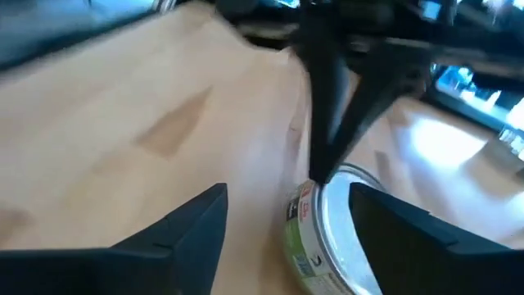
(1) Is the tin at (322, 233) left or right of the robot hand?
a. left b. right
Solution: b. right
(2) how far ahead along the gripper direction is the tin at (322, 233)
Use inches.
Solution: 0.6 inches
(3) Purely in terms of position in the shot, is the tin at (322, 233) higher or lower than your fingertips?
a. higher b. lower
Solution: b. lower
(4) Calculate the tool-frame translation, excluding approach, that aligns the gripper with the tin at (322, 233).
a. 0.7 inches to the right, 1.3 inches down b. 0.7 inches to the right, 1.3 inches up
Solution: a. 0.7 inches to the right, 1.3 inches down
